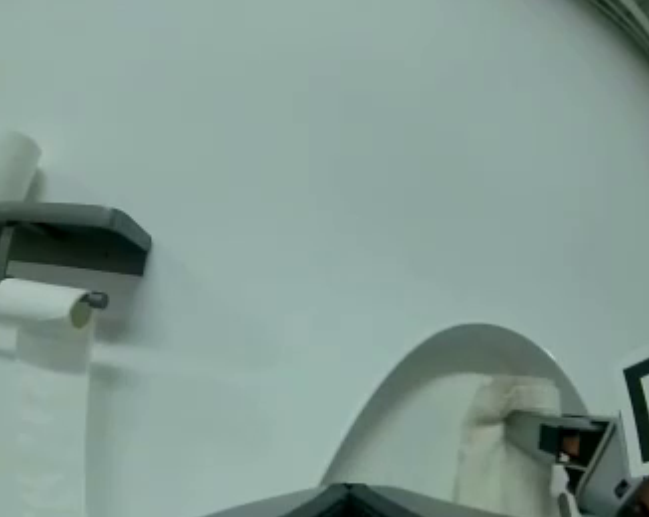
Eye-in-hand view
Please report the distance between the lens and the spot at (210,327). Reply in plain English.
From the viewpoint of this photo, the spot at (210,327) is 0.331 metres away.
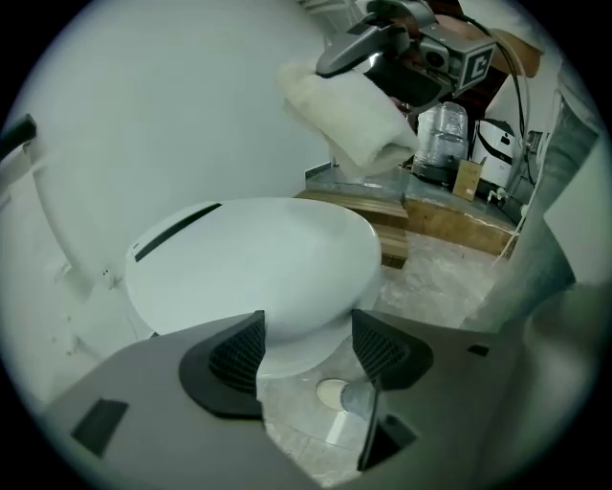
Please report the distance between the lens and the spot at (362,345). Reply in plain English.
From the viewpoint of this photo, the spot at (362,345) is 0.077 metres away.
